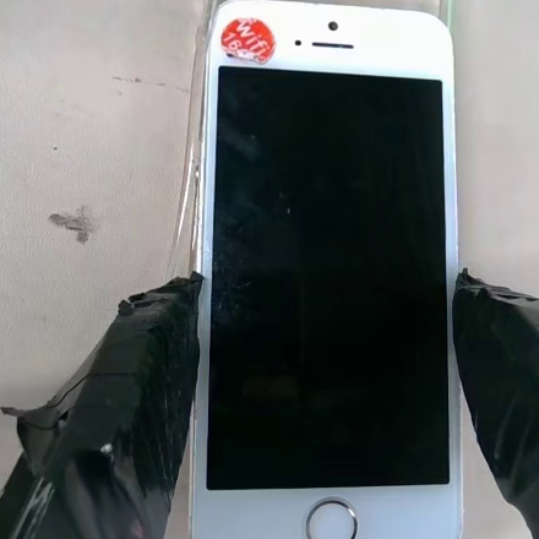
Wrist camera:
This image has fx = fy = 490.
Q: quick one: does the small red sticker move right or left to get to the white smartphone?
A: right
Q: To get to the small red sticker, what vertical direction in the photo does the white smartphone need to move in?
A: up
